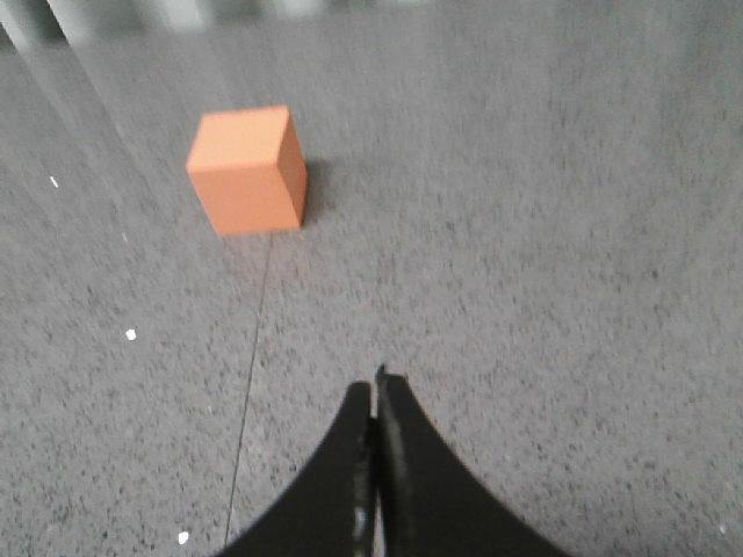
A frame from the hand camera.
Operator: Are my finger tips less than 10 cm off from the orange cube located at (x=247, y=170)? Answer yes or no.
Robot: No.
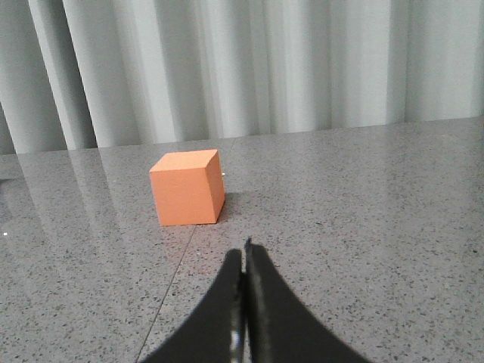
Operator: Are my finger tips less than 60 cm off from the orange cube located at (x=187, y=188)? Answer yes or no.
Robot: Yes.
